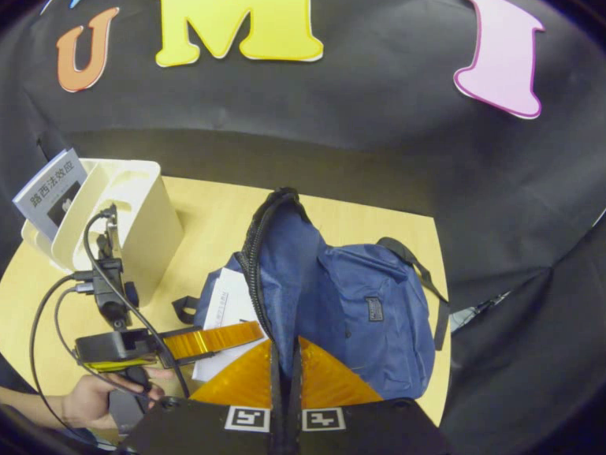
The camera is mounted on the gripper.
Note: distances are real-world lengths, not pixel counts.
The segment joining pixel 161,322 and pixel 472,315 has a length of 141.7 centimeters.
The 3D distance between pixel 219,399 and pixel 184,153 comes to 63.4 centimeters.
From the viewpoint of this photo, pixel 219,399 is 7.1 centimeters away.
